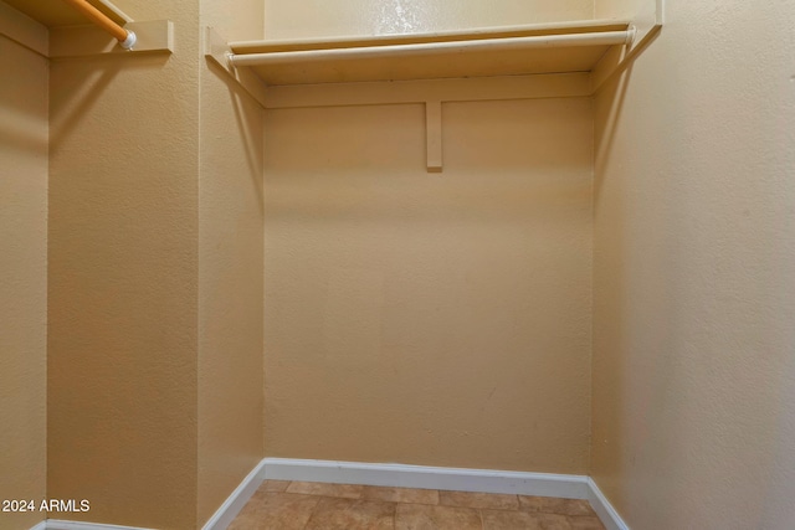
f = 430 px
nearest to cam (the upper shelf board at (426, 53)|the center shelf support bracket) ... the upper shelf board
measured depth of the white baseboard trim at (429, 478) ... 6 feet
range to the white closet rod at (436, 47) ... 5 feet
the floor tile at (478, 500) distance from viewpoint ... 6 feet
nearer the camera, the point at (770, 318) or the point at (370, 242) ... the point at (770, 318)
